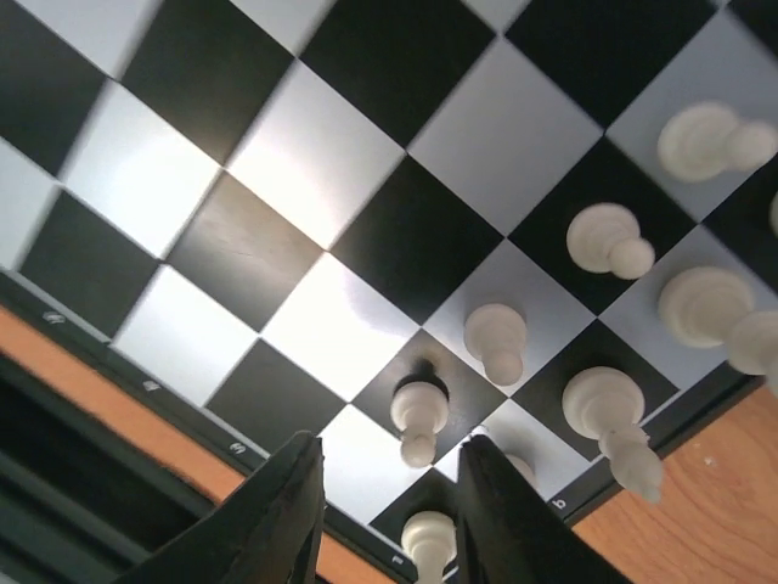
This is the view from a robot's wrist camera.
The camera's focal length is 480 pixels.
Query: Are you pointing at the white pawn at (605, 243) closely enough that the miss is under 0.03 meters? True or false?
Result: false
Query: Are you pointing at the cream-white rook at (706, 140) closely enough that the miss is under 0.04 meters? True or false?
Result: false
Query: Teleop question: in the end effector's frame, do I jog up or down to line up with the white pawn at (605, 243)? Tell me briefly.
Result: Move up.
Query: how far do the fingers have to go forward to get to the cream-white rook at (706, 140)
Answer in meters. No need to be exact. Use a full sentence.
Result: Moving straight along its axis, the tool tip reaches the level of the cream-white rook at (706, 140) after 0.03 meters.
